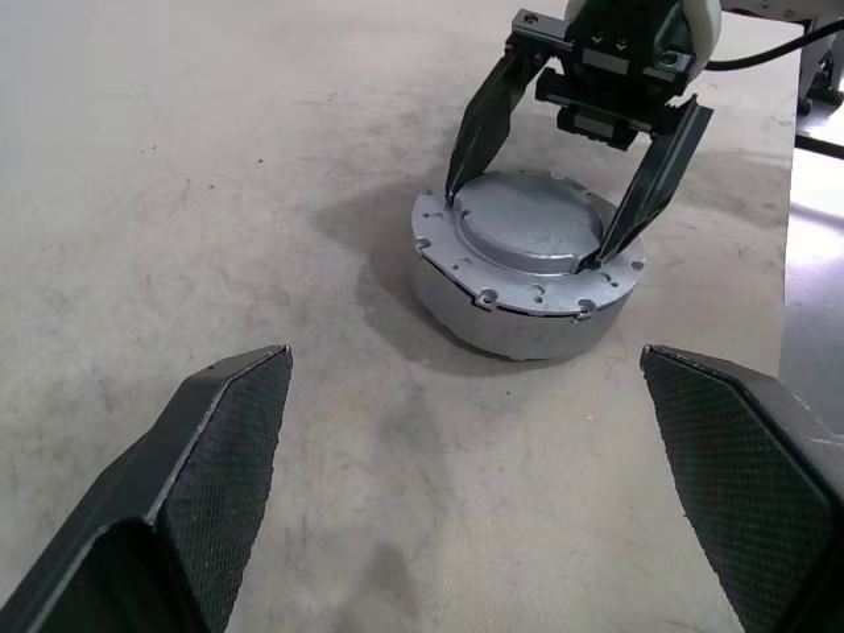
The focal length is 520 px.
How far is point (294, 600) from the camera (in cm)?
14.4
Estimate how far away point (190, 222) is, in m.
0.244
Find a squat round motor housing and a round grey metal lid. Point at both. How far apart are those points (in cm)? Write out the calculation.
Squat round motor housing: pixel (503, 251), depth ≈ 19.0 cm
Round grey metal lid: pixel (532, 223), depth ≈ 20.1 cm
Gap in the image plane ≈ 1.8 cm
Depth gap = 20.1 - 19.0 = 1.1 cm
Straight-line distance = sqrt(gap in the image plane^2 + depth gap^2) = sqrt(1.8^2 + 1.1^2) = 2.1 cm
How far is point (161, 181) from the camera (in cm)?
26.3
